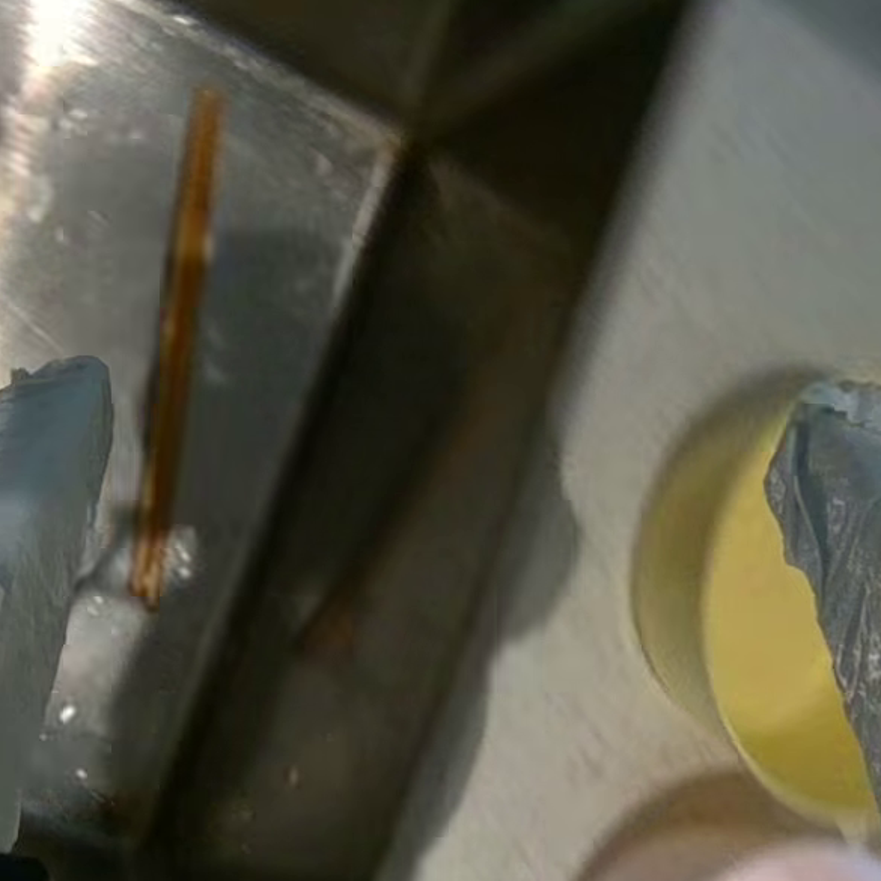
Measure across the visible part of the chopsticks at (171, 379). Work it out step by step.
Physical size ≈ 24.7 cm
Opposite edges: (141, 603), (211, 89)
Apparent size = √((211 - 141)² + (603 - 89)²) = 519 px
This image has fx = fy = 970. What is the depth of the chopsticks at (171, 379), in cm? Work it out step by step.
Depth = focal length × physical size / apparent size = 970 × 24.7 / 519 = 46.2 cm
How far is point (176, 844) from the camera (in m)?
0.421
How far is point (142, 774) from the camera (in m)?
0.450
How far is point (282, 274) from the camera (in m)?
0.477
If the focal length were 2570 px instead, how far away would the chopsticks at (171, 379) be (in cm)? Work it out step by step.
Depth = focal length × physical size / apparent size = 2570 × 24.7 / 519 = 122.3 cm
